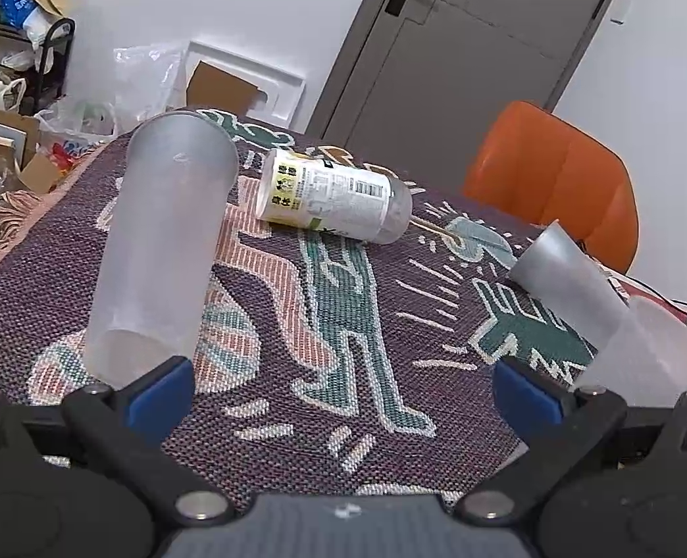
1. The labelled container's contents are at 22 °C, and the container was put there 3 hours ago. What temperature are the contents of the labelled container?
The contents are at 22 °C.
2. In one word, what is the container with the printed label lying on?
Cloth.
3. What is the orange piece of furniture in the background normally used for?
It is a chair, normally used for sitting on.
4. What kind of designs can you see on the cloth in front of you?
It has woven cartoon-like figures and short dashes outlined in a pale colour on a dark purple background.
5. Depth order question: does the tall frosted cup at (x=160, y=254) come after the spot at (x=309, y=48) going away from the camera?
Nope
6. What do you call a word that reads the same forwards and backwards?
A palindrome
